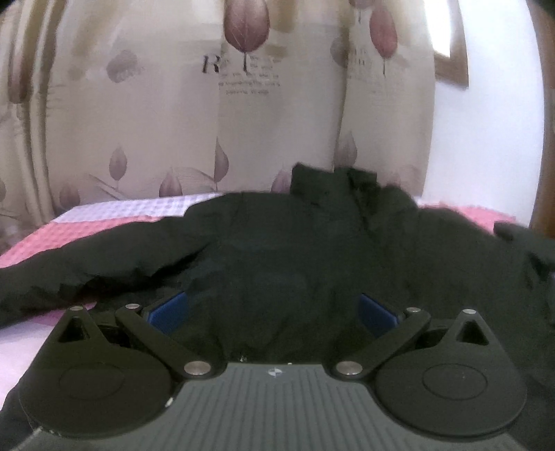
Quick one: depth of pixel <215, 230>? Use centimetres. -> 27.8cm
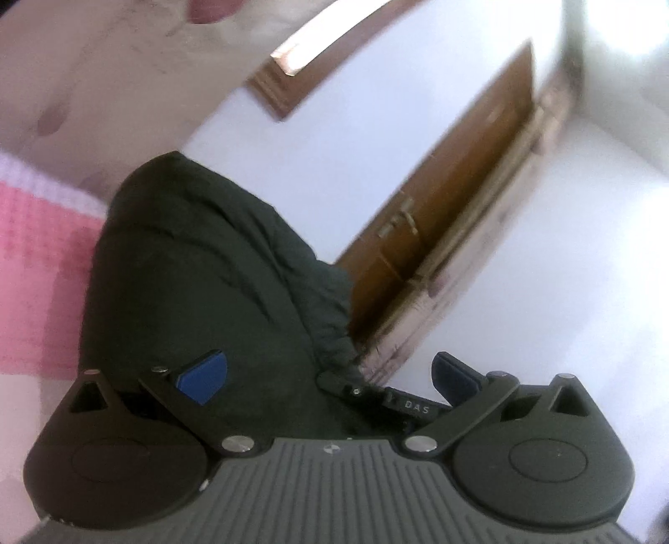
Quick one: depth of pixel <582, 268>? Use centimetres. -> 126.4cm
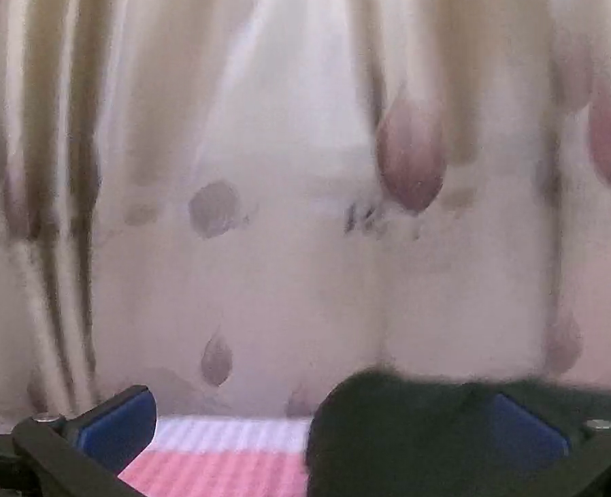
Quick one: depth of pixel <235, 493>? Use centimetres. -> 50.6cm
